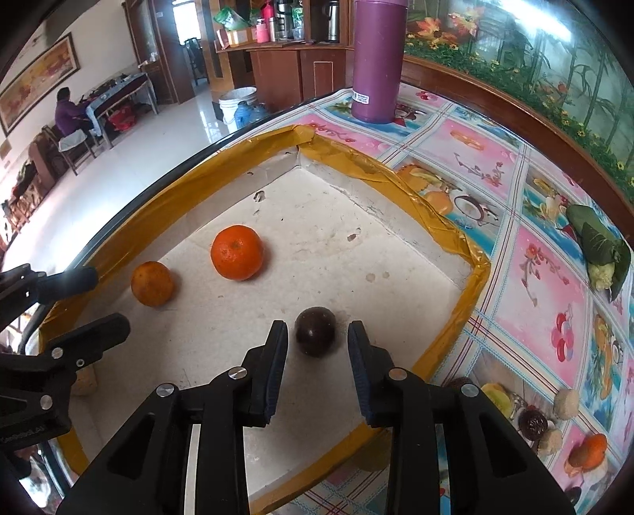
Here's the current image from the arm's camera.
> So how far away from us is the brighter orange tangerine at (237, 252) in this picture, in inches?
I'd say 5.6 inches.
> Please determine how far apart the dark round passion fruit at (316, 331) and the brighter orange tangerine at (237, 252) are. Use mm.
I'd say 67 millimeters.
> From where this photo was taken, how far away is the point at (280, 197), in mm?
The camera is 194 millimeters from the point at (280, 197).
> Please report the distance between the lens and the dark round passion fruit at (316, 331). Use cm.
I'd estimate 12.1 centimeters.
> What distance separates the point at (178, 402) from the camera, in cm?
6.1 centimeters from the camera.
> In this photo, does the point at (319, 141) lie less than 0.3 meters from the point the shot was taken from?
yep
